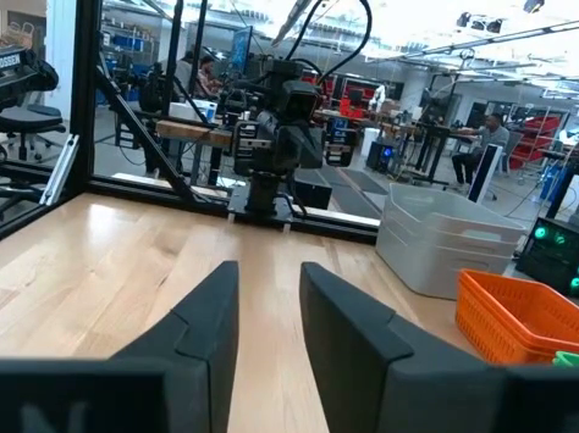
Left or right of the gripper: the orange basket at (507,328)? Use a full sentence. With the gripper as reference, the orange basket at (507,328) sits to the right.
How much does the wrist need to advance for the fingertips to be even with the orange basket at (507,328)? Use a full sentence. In the gripper's forward direction, the gap from the tips to the orange basket at (507,328) measures 26 cm.
